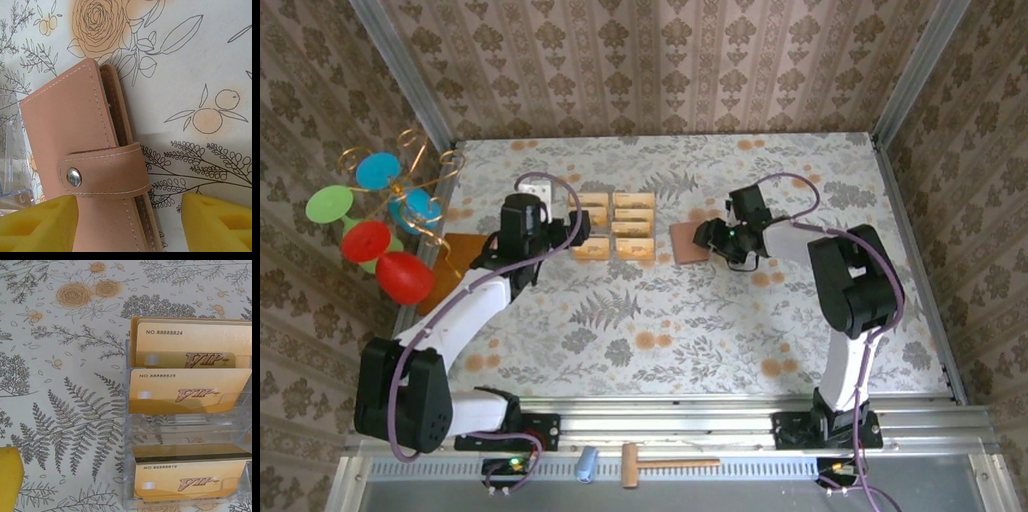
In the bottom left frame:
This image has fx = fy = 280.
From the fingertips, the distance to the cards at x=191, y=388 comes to 111 mm.
